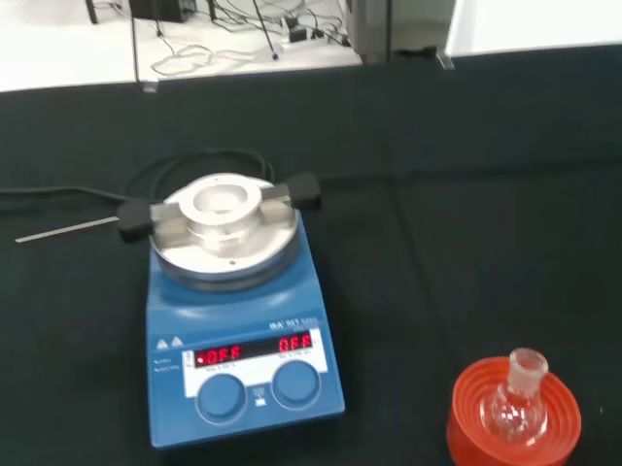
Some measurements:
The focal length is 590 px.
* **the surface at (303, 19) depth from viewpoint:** 293.1cm.
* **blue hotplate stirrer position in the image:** (238, 336)
